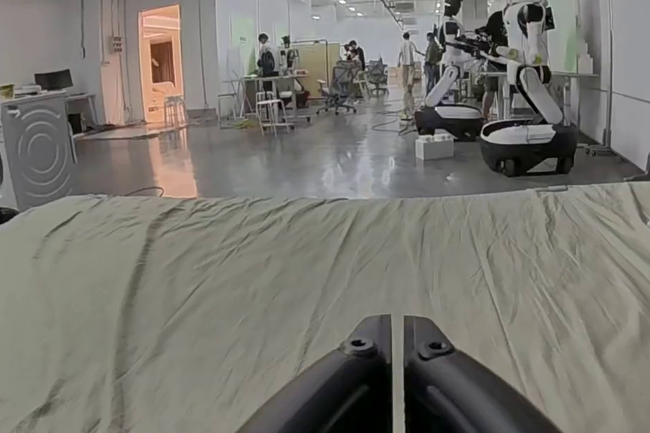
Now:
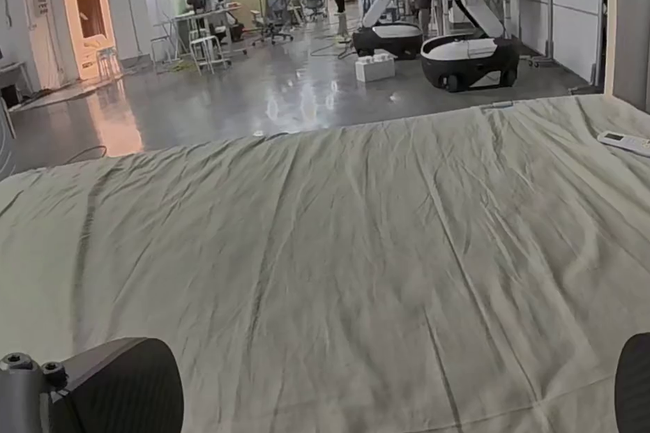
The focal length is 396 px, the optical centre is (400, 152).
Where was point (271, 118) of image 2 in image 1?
[327, 185]
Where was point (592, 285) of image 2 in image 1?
[631, 360]
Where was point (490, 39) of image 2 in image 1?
[549, 125]
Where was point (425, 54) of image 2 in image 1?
[485, 136]
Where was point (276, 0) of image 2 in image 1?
[343, 72]
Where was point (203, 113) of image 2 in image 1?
[262, 172]
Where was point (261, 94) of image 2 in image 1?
[320, 162]
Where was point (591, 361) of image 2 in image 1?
[624, 430]
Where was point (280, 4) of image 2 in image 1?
[346, 76]
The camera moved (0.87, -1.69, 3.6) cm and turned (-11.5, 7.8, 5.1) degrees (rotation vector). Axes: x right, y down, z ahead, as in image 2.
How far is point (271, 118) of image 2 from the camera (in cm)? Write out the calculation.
Same point in image 1: (327, 185)
Lens distortion: small
Without the rotation = (327, 185) rotated by (11.5, -7.8, -5.1) degrees = (269, 114)
Disparity in y = 114 − 118 = -4 px, too small to triangulate
Estimated depth ≈ 288.2 cm
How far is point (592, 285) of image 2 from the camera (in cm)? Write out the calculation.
Same point in image 1: (631, 360)
Lens distortion: too large to triangulate
Estimated depth ≈ 42.5 cm
